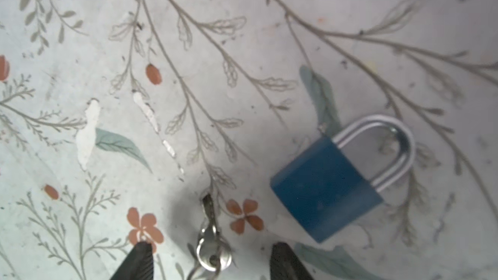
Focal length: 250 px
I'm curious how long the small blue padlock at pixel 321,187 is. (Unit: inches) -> about 1.7 inches
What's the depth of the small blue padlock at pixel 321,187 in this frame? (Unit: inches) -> about 3.1 inches
